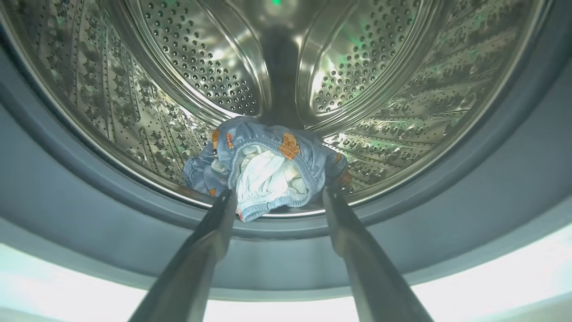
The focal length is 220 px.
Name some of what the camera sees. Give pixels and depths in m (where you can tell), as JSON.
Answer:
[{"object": "steel drum", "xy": [214, 67]}, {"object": "clothes", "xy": [268, 166]}, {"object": "grey rubber seal", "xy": [67, 187], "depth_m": 0.140}]

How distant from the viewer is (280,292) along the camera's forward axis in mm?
174

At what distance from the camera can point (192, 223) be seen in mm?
198

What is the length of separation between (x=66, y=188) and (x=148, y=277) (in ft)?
0.271

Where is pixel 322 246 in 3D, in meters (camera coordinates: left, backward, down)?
(-0.033, -0.196, 0.081)

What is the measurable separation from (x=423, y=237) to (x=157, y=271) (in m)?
0.194

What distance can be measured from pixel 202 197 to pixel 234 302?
0.323 feet

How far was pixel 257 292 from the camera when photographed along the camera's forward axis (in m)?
0.172

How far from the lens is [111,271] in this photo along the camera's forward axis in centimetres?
14.6

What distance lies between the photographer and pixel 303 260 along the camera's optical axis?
189 mm

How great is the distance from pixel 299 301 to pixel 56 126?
216mm

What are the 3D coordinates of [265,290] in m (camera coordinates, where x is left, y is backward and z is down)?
(0.016, -0.174, 0.107)

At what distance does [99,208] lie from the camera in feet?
0.503

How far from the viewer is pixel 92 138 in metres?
0.167

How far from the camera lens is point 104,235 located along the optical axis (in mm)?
149
